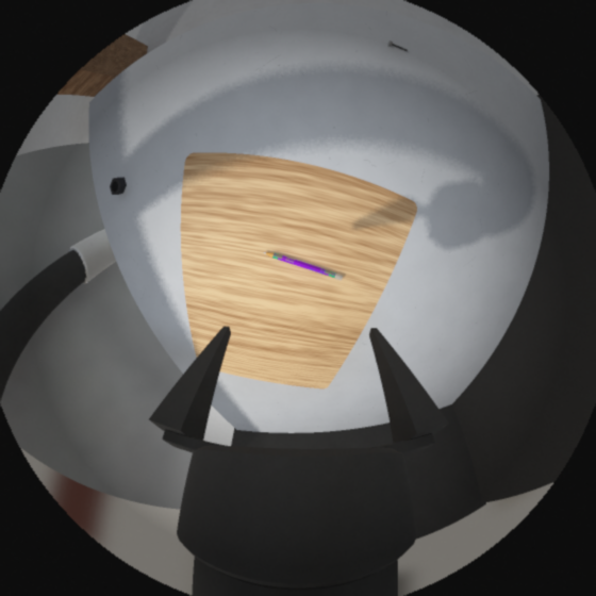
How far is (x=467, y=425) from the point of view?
42.0cm

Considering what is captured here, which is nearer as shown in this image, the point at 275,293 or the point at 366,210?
the point at 366,210

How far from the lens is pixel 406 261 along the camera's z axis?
0.239 metres

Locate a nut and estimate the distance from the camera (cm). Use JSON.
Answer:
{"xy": [121, 185], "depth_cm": 16.4}

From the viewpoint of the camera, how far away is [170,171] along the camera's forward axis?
175mm

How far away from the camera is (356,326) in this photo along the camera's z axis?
11.94 inches

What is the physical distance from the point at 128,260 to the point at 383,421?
0.853 metres

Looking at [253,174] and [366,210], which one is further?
[366,210]

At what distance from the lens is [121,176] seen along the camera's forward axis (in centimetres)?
16.4

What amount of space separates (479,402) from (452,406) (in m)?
0.175

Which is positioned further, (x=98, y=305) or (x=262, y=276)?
(x=98, y=305)

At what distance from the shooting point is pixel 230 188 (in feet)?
0.636

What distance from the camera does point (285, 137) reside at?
0.162 meters

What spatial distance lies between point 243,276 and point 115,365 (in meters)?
0.461

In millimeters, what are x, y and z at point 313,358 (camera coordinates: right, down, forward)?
(28, 110, 348)

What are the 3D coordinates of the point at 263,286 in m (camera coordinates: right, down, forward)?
(-0.047, -0.015, 0.267)

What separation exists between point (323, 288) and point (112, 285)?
538mm

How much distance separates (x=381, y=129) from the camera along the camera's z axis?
148mm

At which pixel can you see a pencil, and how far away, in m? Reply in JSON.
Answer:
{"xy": [304, 265], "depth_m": 0.240}
